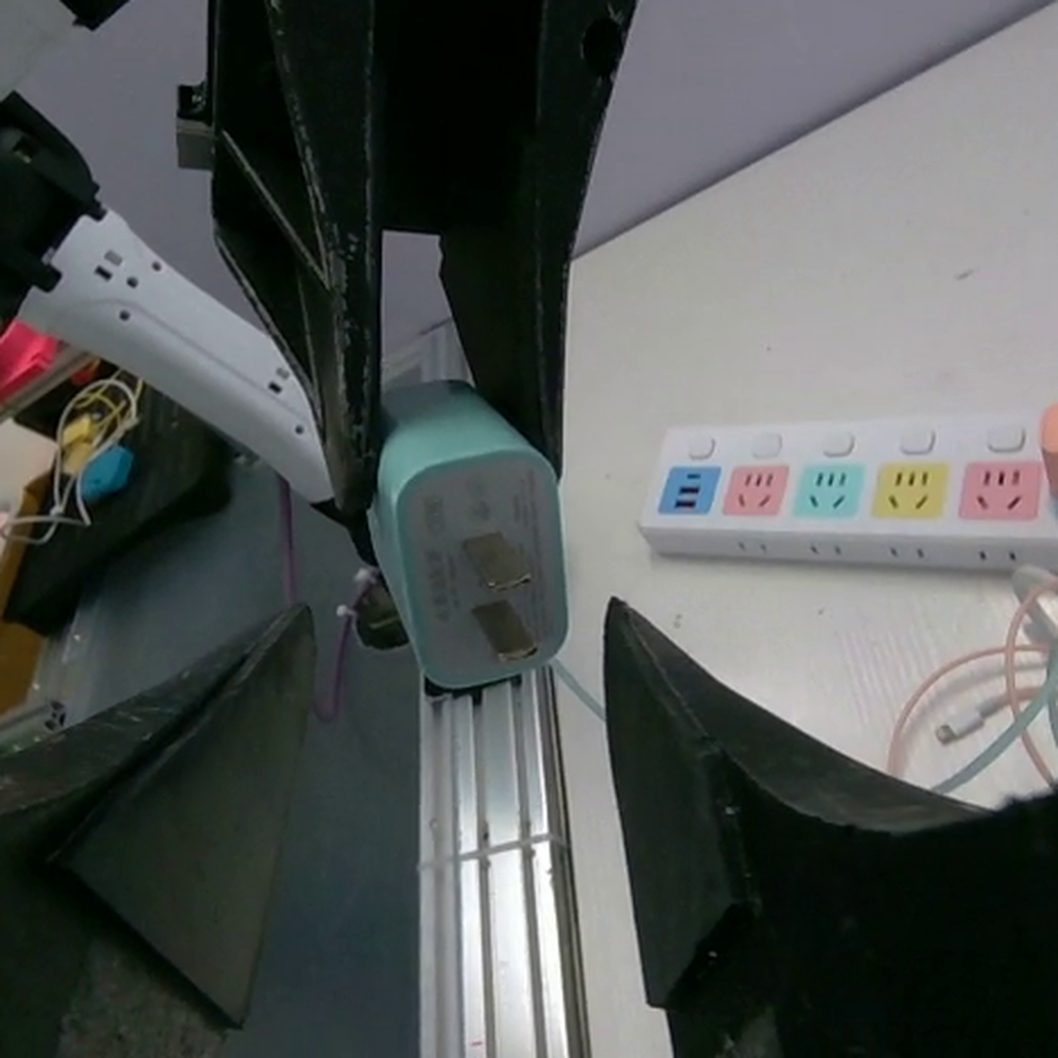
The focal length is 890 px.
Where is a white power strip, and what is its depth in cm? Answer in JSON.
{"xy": [914, 491], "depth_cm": 45.7}
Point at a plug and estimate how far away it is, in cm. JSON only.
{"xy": [466, 498], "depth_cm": 13.8}
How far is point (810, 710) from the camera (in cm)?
45.7
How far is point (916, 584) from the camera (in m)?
0.461
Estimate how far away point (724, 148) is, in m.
0.720
